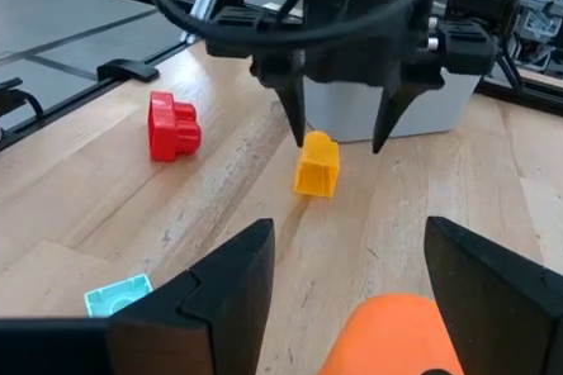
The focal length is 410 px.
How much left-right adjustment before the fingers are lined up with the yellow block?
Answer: left: 0.2 cm
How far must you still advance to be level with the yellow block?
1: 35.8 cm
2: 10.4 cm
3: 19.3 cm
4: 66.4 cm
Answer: 3
